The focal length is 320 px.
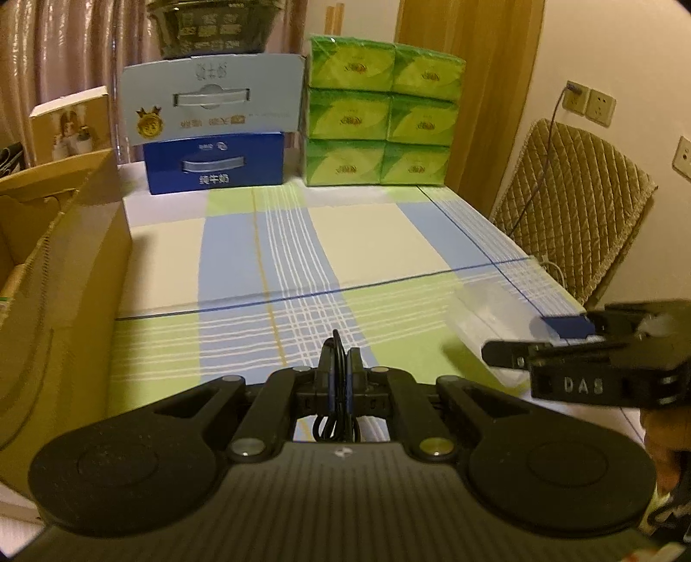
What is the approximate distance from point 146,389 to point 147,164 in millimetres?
370

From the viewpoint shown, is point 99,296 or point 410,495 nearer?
point 410,495

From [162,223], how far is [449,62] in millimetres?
522

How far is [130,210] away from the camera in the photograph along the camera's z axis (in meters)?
0.41

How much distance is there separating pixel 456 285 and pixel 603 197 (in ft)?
2.01

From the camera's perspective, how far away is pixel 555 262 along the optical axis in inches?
29.93

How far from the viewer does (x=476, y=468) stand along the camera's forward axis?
0.165 ft

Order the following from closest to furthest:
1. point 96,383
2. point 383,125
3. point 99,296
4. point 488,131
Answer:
point 96,383
point 99,296
point 383,125
point 488,131

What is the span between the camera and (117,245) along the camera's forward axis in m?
0.29

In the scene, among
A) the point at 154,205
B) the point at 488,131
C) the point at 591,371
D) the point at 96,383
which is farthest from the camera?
the point at 488,131

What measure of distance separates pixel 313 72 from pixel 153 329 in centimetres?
40.2

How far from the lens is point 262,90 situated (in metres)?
0.41

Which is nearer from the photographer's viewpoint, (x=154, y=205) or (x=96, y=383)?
(x=96, y=383)

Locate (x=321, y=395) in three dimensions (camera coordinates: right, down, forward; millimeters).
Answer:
(-7, 38, 97)

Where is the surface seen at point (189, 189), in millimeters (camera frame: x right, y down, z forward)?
(-252, -140, 471)

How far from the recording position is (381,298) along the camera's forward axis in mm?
336

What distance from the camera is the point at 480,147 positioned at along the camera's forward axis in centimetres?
86.8

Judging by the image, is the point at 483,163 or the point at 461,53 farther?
the point at 483,163

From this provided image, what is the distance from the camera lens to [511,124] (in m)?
0.85

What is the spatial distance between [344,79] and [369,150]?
12.9 centimetres

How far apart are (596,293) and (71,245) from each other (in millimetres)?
1040

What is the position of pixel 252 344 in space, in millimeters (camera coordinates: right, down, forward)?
(-79, 60, 269)

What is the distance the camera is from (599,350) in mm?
115
